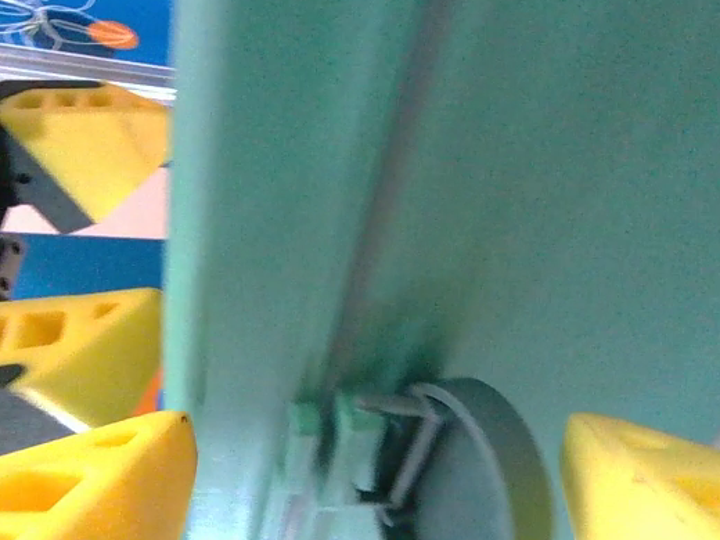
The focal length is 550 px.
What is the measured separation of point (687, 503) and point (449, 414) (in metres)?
0.041

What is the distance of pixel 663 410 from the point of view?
0.446ft

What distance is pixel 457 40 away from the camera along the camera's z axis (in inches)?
2.61

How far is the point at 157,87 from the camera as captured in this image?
2.574ft

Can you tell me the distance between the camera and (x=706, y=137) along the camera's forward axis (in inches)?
3.42

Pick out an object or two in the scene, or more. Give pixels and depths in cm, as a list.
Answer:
- grey round latch (471, 481): 9.4 cm

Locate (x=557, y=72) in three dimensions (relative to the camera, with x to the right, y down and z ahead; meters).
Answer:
(0.027, -0.027, 0.073)

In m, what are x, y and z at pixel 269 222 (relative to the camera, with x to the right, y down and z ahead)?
(-0.013, -0.007, 0.077)

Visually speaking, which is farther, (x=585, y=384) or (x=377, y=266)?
(x=585, y=384)

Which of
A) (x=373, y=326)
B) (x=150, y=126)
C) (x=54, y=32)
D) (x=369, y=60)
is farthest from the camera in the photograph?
(x=54, y=32)

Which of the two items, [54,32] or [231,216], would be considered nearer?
[231,216]

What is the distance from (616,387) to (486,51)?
0.088 meters

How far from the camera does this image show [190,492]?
0.314 ft

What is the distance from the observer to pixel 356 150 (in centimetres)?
7.3

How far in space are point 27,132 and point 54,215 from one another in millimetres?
40

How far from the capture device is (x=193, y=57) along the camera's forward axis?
65mm

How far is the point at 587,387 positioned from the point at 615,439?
43mm

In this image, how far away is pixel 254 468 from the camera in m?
0.112
